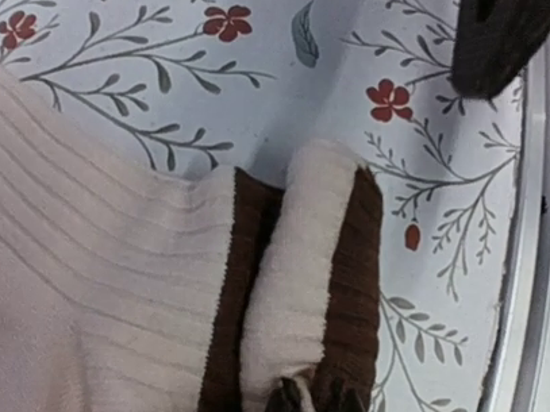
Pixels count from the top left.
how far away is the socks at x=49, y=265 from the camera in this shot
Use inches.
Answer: ~4.1 in
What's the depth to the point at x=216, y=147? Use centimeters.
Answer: ~13.3 cm
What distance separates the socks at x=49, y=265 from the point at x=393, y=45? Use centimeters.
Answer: ~13.9 cm
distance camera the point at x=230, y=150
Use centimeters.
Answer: ~13.4 cm
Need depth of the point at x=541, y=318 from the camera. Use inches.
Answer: ~5.5 in
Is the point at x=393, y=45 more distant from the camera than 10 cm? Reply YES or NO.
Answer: YES
